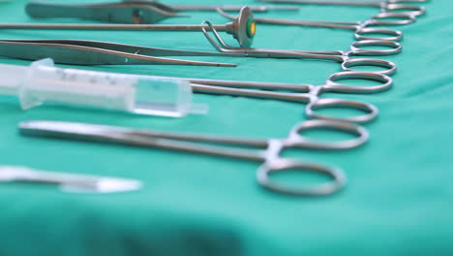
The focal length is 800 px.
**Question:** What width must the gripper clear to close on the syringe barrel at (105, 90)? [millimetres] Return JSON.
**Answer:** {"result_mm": 15}

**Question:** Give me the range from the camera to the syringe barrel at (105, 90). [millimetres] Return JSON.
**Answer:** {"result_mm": 341}

